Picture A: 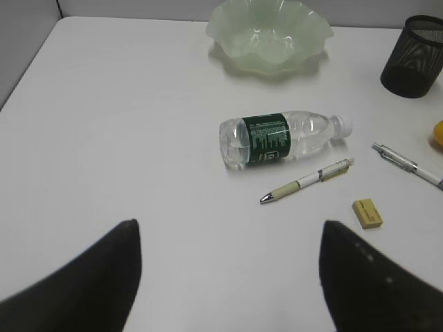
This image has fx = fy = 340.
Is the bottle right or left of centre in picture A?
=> right
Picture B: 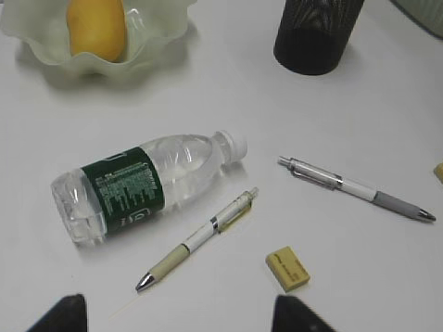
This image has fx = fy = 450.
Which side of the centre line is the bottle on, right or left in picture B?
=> left
